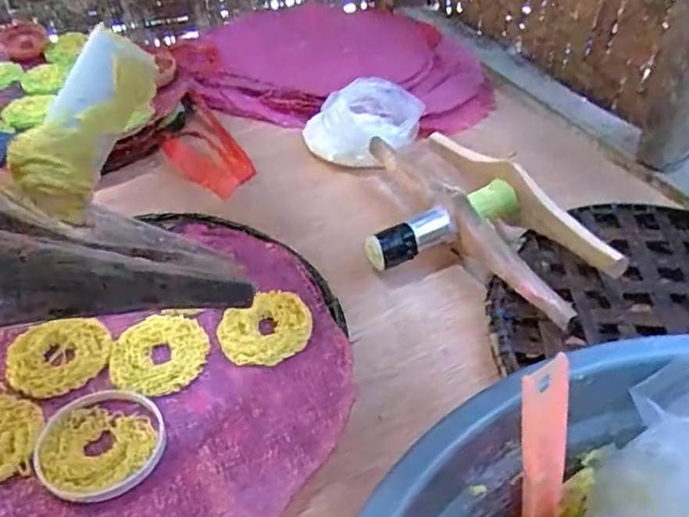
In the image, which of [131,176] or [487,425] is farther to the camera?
[131,176]

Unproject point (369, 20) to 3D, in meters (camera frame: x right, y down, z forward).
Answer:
(0.054, -0.508, 1.302)

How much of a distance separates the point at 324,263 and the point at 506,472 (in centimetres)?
33.0

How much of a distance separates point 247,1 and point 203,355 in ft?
2.99

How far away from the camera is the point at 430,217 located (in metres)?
0.59

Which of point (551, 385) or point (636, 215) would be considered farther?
point (636, 215)

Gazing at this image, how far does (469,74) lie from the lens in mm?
887

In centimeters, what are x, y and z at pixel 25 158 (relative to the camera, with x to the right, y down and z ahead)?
(-14.9, -4.7, 28.5)

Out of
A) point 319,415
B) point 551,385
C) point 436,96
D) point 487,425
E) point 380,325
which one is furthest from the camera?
point 436,96

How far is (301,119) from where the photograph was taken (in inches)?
31.34

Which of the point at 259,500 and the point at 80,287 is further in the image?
the point at 259,500

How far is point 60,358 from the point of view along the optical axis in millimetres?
512

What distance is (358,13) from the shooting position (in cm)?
132.1

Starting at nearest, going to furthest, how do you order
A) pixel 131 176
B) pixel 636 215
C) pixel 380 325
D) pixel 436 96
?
1. pixel 380 325
2. pixel 636 215
3. pixel 131 176
4. pixel 436 96

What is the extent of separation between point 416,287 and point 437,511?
12.20 inches

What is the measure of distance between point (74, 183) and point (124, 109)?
4.3 cm

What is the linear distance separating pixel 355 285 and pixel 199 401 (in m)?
0.18

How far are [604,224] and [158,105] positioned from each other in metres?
0.54

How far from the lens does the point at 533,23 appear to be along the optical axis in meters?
1.03

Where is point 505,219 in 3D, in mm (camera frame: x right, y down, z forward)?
(165, -39, 622)

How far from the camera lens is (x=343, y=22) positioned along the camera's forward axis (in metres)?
1.31

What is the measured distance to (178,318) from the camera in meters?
0.53

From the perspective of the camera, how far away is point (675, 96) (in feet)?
2.44
